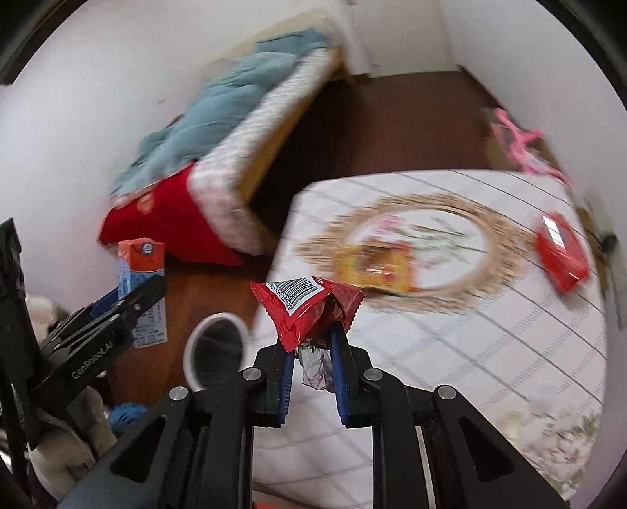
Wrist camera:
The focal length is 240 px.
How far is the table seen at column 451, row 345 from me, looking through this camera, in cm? 25.0 centimeters.
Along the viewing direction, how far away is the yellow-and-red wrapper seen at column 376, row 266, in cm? 33.4 centimeters.
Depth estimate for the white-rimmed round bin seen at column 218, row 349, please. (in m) 0.721 meters.
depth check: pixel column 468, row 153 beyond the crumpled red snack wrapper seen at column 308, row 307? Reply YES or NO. YES.
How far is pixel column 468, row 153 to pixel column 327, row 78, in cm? 105.0 centimeters.
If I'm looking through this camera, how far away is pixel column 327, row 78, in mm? 1279 millimeters.
